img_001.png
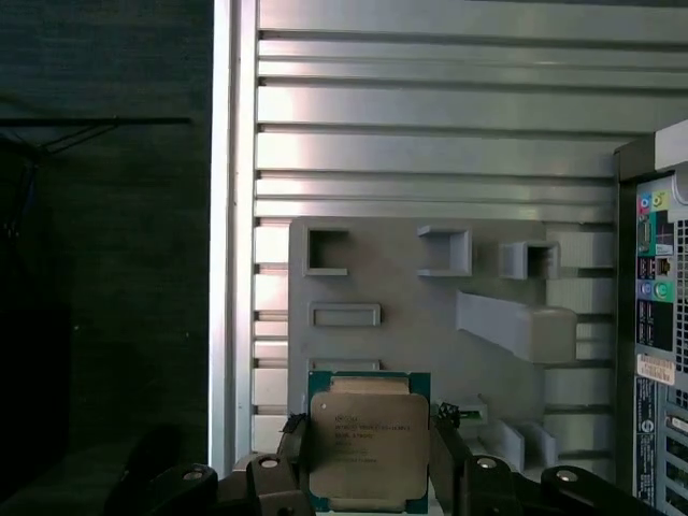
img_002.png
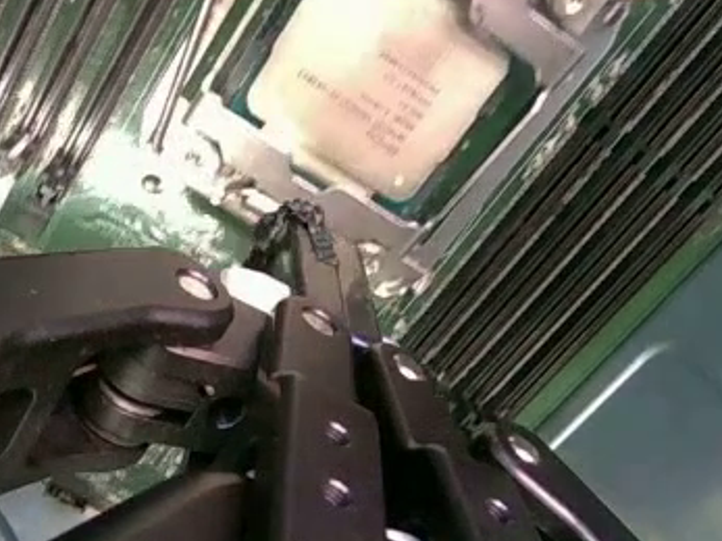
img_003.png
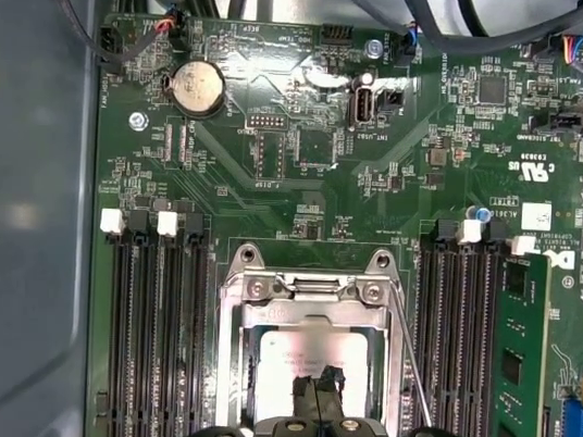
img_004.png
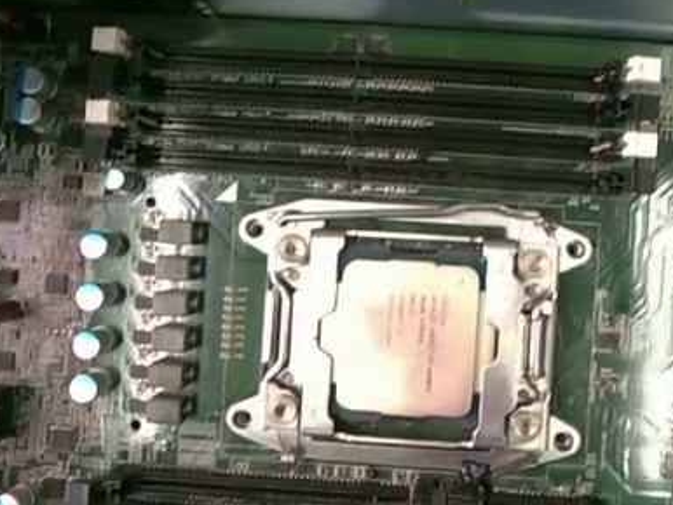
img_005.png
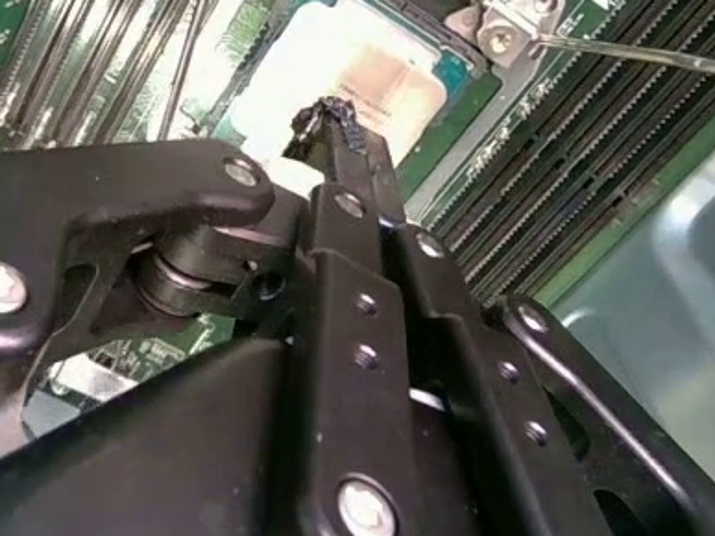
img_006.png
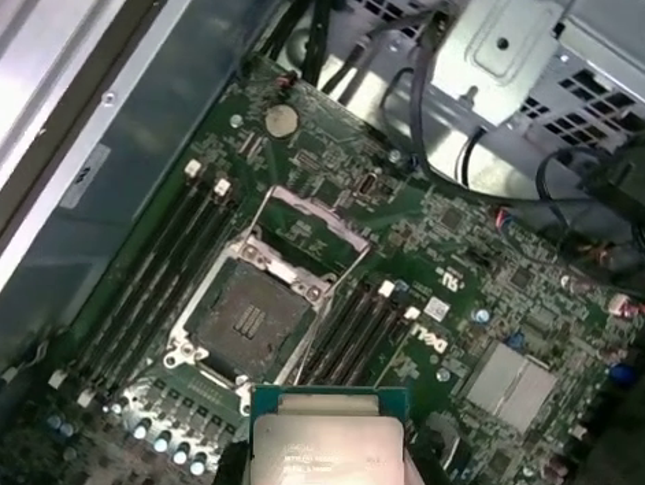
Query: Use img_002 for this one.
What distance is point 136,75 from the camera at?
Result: Point 136,75 appears at a camera distance of 0.177 meters.
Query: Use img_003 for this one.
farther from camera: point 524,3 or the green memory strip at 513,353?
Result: Depth comparison of point 524,3 and the green memory strip at 513,353: the farther is point 524,3.
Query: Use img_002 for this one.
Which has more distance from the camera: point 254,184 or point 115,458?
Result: When point 115,458 and point 254,184 are compared by camera distance, the farther is point 254,184.
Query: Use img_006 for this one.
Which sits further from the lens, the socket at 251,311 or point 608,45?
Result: Of point 608,45 and the socket at 251,311, the one farther from the camera is the socket at 251,311.
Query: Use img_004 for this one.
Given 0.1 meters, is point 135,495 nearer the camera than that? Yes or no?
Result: no
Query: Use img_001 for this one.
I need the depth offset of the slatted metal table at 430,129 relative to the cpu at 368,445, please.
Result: Behind the cpu at 368,445, at a greater camera distance, sits the slatted metal table at 430,129, by 0.211 meters.
